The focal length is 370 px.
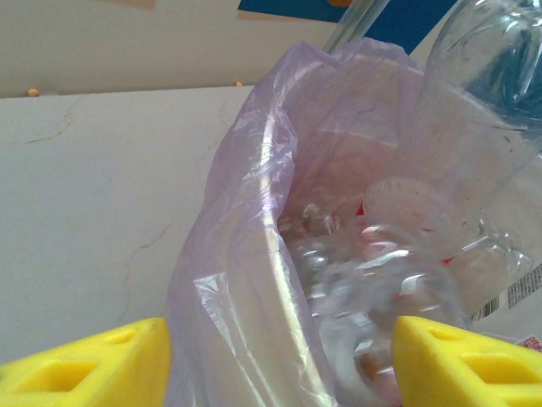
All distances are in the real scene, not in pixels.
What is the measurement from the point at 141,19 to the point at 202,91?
154 millimetres

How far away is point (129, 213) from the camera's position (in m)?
0.411

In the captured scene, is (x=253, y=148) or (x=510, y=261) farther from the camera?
(x=510, y=261)

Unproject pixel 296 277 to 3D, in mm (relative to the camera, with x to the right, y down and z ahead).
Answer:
(6, 18, 88)

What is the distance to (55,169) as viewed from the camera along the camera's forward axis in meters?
0.398

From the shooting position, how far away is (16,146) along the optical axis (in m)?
0.392

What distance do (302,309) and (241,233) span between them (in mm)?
27

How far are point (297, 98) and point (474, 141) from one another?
0.452 ft

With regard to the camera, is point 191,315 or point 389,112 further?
point 389,112

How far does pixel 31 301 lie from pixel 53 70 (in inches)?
11.27

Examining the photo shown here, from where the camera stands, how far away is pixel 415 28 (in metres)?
0.634

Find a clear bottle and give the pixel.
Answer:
(507, 61)

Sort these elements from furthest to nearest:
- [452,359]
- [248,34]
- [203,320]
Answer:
[248,34] → [203,320] → [452,359]

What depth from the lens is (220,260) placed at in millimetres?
100

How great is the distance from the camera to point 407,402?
0.084 metres

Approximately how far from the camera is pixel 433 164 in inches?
9.78

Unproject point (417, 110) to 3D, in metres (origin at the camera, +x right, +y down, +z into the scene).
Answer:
(0.095, -0.060, 0.233)

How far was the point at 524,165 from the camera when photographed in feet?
0.761
